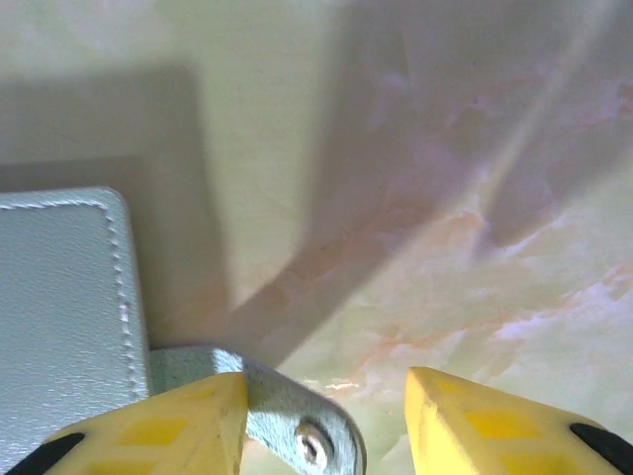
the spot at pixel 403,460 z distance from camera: 0.11 meters
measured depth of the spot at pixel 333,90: 0.09 meters
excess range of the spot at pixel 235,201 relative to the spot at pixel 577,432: 0.03 meters
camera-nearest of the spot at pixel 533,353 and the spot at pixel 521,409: The spot at pixel 521,409
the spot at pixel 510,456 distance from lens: 0.06 meters
